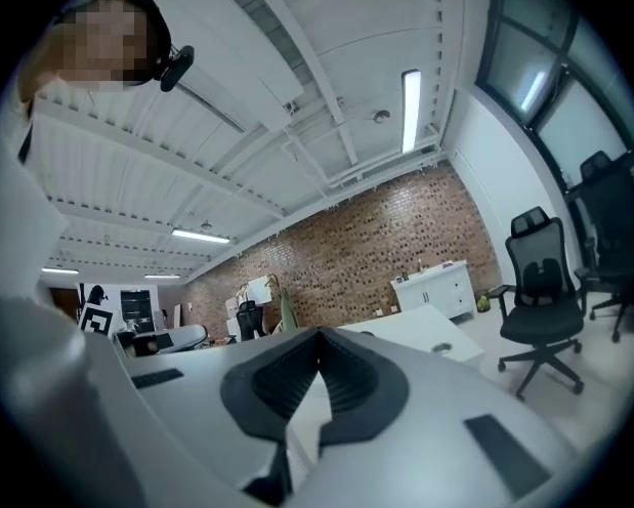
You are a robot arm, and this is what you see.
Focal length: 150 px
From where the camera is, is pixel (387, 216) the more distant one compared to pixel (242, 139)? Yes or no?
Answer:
yes
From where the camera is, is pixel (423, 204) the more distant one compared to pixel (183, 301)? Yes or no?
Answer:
no
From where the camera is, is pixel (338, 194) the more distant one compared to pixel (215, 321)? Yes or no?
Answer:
no
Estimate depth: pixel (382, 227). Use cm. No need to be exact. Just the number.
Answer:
244
